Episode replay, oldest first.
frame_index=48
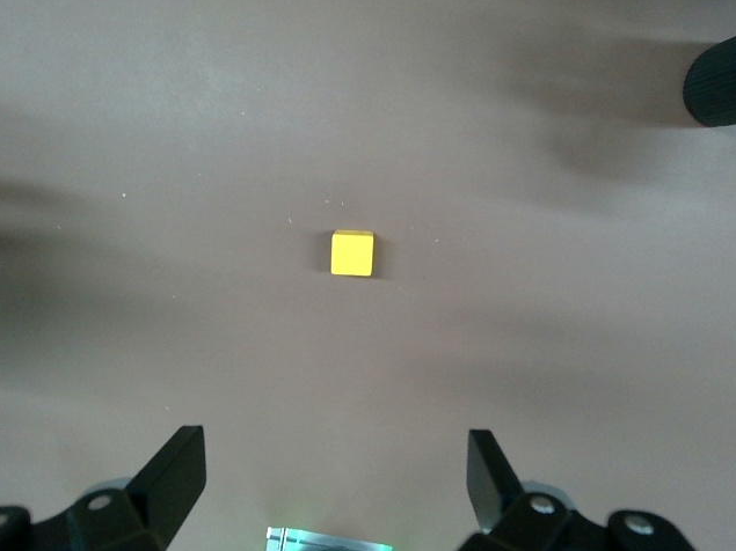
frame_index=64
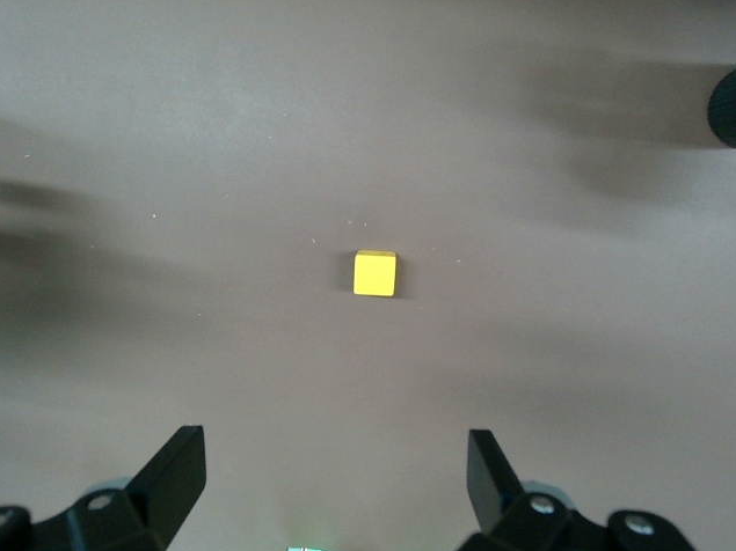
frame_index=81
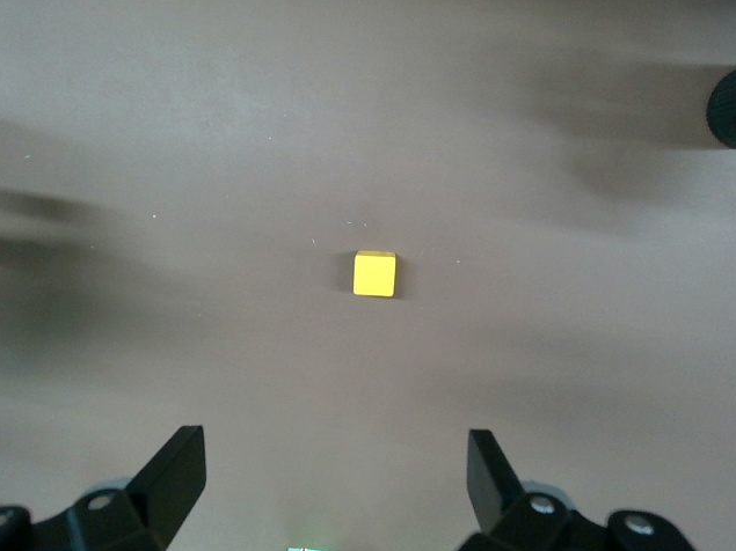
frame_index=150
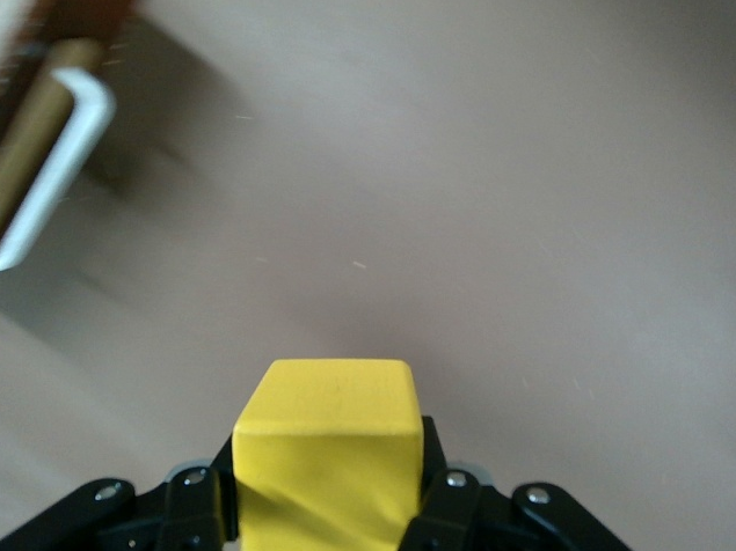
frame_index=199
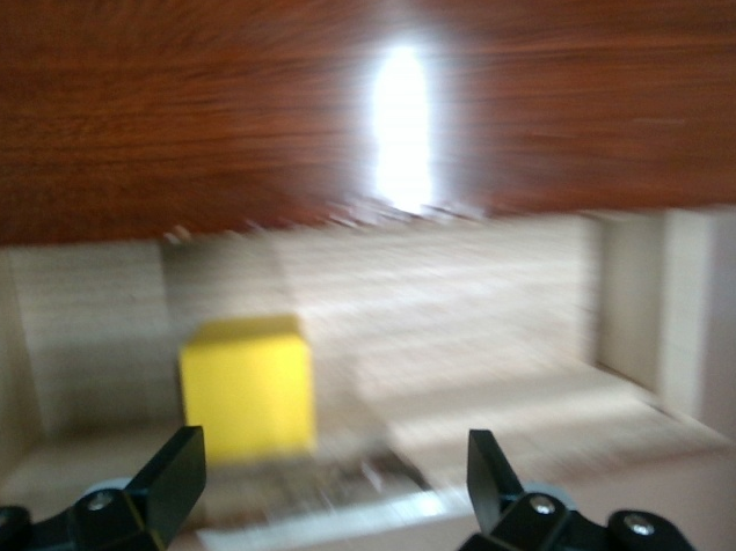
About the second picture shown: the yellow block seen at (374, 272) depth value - 549 millimeters.
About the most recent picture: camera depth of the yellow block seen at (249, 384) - 204 millimeters.
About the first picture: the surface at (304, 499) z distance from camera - 680 millimeters.
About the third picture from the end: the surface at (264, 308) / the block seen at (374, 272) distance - 174 millimeters.
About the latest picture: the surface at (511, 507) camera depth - 105 millimeters.
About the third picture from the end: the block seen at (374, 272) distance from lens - 550 millimeters.
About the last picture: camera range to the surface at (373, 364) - 242 millimeters.
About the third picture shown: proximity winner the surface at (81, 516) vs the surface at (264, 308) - The surface at (81, 516).
